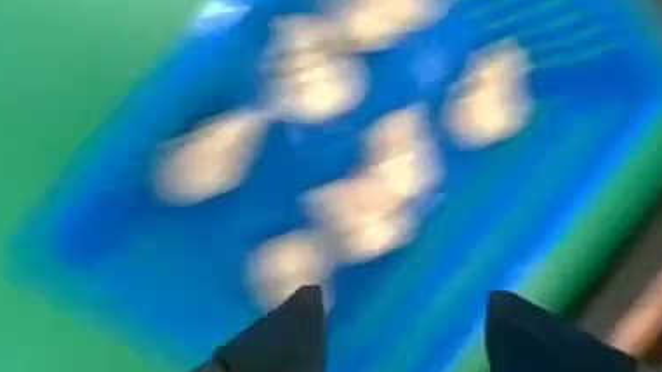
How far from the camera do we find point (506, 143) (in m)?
0.208

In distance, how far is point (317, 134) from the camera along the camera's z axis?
19.4cm

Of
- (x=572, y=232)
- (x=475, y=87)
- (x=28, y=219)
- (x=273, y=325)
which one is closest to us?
(x=273, y=325)

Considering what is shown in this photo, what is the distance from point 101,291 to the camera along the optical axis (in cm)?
18.5

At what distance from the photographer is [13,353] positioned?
0.181 metres

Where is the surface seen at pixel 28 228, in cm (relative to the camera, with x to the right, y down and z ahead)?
(-9.4, 1.3, 17.8)

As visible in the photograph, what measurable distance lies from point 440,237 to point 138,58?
0.118 m

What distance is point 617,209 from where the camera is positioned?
235mm

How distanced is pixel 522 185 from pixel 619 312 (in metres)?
0.080

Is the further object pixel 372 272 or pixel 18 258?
pixel 372 272

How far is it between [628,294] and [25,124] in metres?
0.230

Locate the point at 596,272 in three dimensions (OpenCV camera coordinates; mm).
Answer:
(115, 37, 237)

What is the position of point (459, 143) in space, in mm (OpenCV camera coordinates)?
(47, -15, 206)

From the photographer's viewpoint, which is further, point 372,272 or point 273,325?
point 372,272

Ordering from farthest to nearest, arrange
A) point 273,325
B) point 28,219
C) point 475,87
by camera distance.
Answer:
point 475,87, point 28,219, point 273,325

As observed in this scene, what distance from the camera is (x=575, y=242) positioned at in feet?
0.760

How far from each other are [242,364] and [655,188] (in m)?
0.227

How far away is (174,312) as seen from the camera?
191 mm

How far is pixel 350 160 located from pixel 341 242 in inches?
1.15

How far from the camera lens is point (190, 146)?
17.8 centimetres

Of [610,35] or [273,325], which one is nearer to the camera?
[273,325]

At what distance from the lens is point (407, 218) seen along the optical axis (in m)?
0.205
